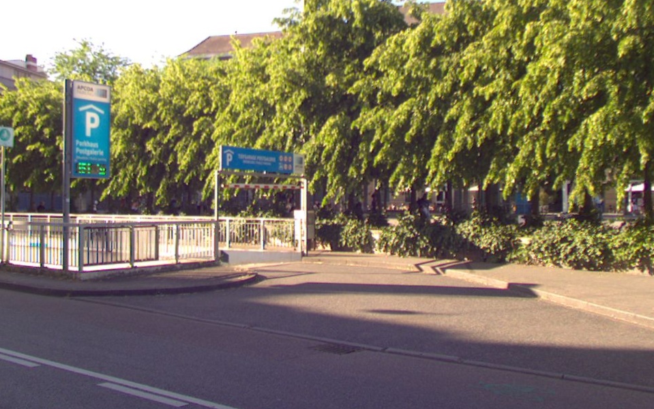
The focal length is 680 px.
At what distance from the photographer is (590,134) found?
14.7m

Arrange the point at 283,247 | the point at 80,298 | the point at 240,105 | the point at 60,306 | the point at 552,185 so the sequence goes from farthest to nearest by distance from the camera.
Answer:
the point at 283,247
the point at 240,105
the point at 552,185
the point at 80,298
the point at 60,306

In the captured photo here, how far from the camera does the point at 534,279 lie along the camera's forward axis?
1364cm

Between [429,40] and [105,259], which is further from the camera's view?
[429,40]

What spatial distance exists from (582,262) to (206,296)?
26.9 ft

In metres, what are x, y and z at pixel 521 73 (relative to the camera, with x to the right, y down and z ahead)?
(4.32, -2.88, 16.00)

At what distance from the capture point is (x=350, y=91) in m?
20.1

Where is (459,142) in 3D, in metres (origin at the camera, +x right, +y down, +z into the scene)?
(3.02, -1.42, 16.25)

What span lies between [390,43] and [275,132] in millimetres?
4634

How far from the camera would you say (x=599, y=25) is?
46.7 ft

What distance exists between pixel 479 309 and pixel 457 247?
695 cm

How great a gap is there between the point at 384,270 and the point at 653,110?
6.55m

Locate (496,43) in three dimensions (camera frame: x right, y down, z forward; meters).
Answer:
(3.87, -3.63, 16.32)

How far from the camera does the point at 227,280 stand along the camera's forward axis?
43.9 ft

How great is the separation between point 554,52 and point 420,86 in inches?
175

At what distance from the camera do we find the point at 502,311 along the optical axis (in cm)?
1051

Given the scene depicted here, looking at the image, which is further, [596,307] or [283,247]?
[283,247]

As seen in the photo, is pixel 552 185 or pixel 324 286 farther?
pixel 552 185

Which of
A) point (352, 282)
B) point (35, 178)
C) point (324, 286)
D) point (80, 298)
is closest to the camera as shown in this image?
point (80, 298)

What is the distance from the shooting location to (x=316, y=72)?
20492mm

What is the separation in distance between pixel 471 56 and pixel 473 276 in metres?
4.78

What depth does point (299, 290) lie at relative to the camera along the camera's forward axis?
41.4ft

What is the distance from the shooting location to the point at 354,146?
19.7 m
